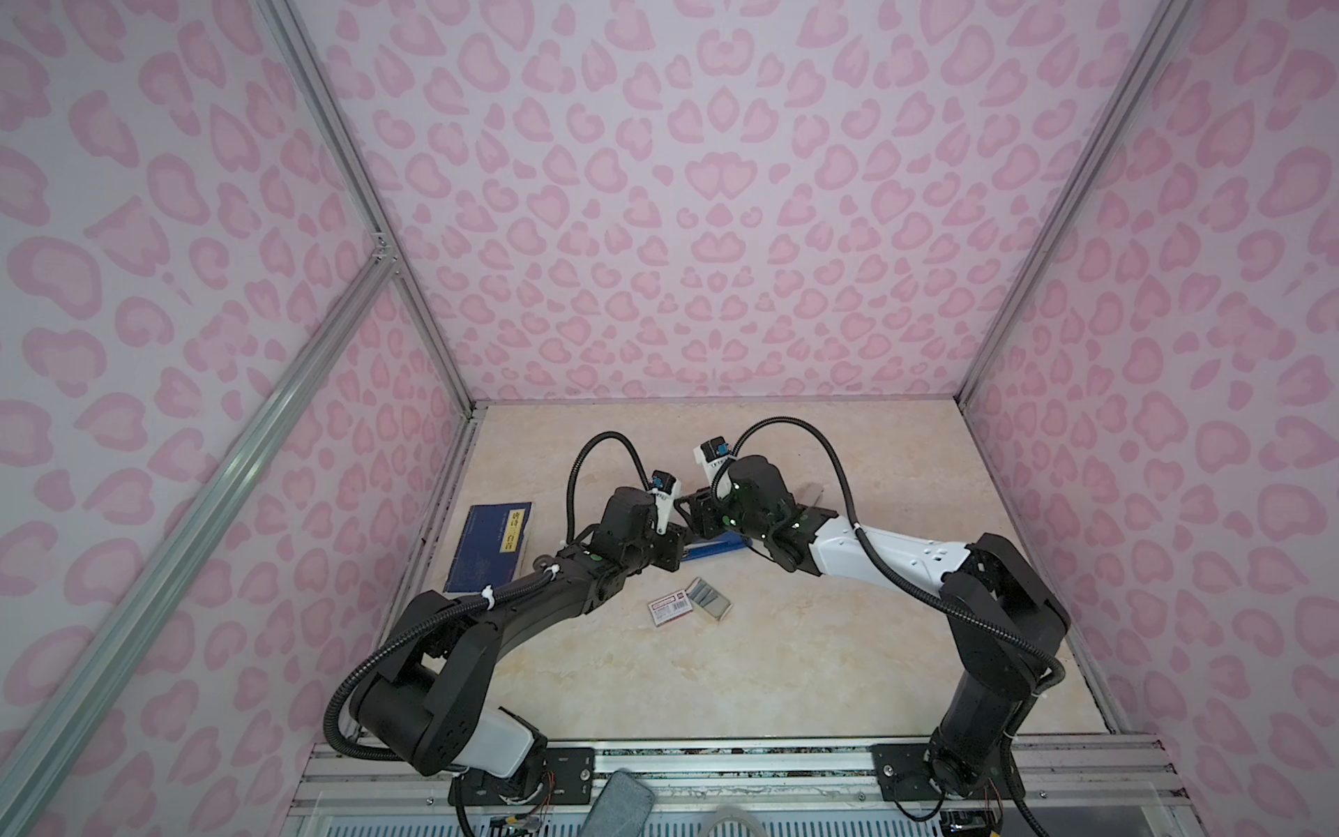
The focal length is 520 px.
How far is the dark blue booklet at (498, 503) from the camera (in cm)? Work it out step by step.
Real size ≈ 10.6 cm
Endpoints: (471, 504), (524, 502)
Size in pixels = √((524 − 471)² + (504 − 502)²) = 53 px
Depth = focal length × real size ÷ size in pixels = 520 × 10.6 ÷ 53 = 104.0 cm
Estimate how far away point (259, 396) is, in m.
0.685
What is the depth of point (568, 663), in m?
0.856
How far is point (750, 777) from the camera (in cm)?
76.3
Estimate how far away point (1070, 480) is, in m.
0.960
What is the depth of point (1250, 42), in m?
0.639
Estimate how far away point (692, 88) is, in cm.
79.2
